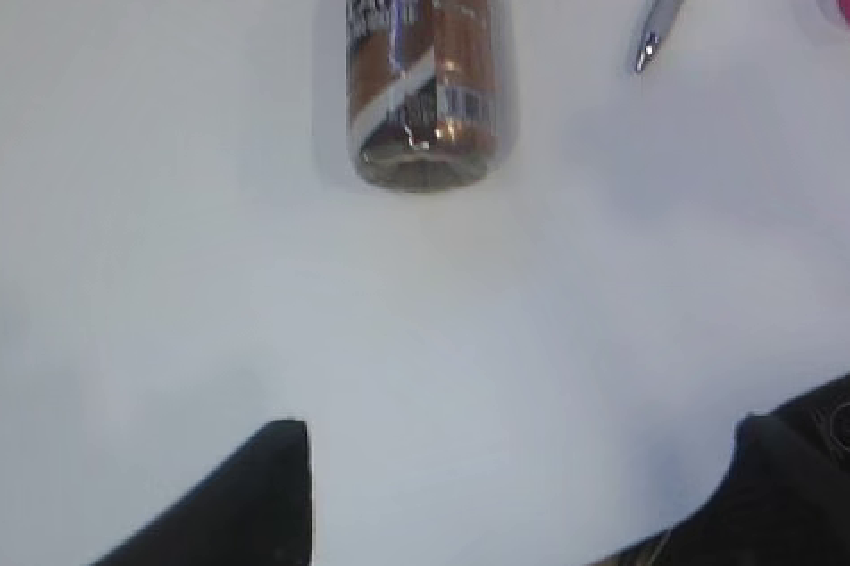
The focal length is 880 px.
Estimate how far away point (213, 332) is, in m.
0.376
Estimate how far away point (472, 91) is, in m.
0.335
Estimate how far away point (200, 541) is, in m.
0.086
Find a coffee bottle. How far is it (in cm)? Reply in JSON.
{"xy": [420, 56], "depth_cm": 32.8}
